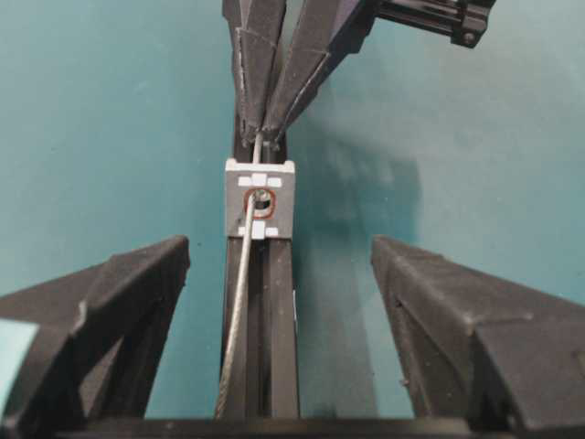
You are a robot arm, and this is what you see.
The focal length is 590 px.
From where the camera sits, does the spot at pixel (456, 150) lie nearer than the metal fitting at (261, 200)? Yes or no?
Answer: no
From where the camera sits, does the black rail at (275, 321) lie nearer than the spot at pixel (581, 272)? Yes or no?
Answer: yes
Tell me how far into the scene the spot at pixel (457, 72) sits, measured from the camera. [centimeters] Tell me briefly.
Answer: Seen from the camera, the spot at pixel (457, 72) lies at a depth of 32.2 cm.
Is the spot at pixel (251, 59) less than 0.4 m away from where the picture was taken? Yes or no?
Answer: yes
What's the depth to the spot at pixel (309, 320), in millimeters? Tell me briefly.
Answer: The distance from the camera to the spot at pixel (309, 320) is 201 mm.
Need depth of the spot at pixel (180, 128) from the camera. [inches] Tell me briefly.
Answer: The camera sees the spot at pixel (180, 128) at a depth of 10.5 in.
